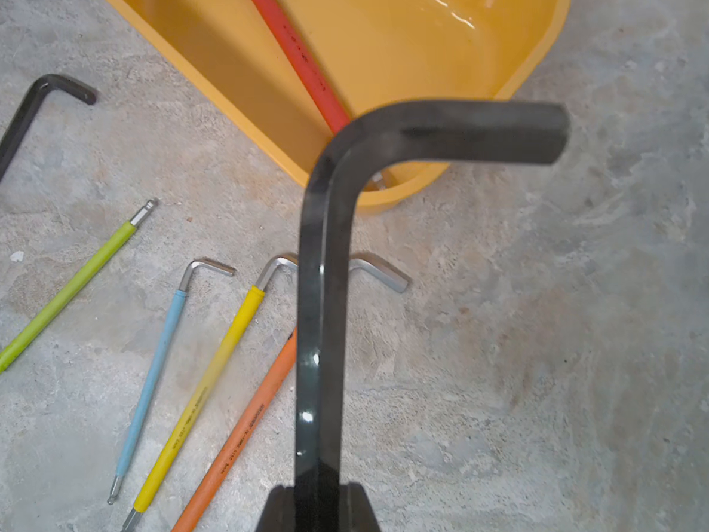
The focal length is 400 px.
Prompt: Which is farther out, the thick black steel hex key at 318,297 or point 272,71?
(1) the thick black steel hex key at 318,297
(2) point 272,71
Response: (2) point 272,71

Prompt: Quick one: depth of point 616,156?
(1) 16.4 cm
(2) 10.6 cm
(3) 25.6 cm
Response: (3) 25.6 cm

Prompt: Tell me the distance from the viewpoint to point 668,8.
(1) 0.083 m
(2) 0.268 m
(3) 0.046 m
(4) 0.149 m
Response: (2) 0.268 m

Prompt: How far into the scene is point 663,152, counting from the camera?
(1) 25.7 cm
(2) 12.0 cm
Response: (1) 25.7 cm

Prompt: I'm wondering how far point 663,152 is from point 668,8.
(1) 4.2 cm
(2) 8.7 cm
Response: (2) 8.7 cm

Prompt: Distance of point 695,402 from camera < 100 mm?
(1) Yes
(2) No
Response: (2) No

